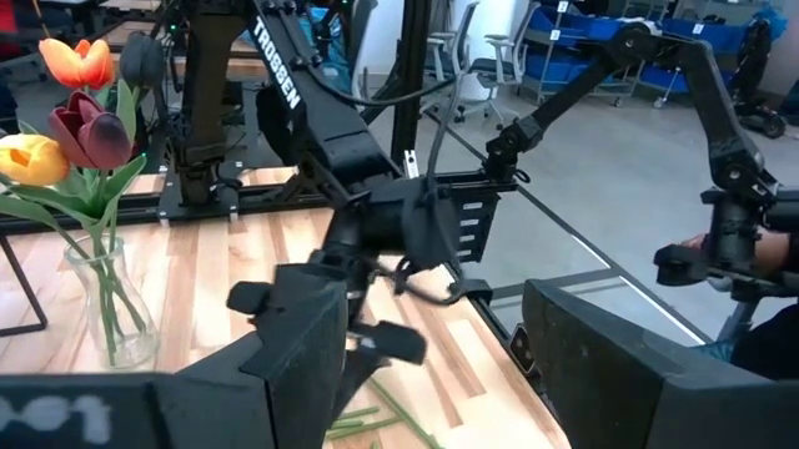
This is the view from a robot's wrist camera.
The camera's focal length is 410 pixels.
Question: How far forward until the jaws are level with the yellow-orange artificial tulip at (x=34, y=164)? (Unit: inches)
Answer: Roughly 4.9 inches.

Question: quick check: the yellow-orange artificial tulip at (x=34, y=164) left or right of the tool tip
Answer: The yellow-orange artificial tulip at (x=34, y=164)? left.

Question: wrist view, fingers at the yellow-orange artificial tulip at (x=34, y=164), up or down?
Answer: Direction: up.

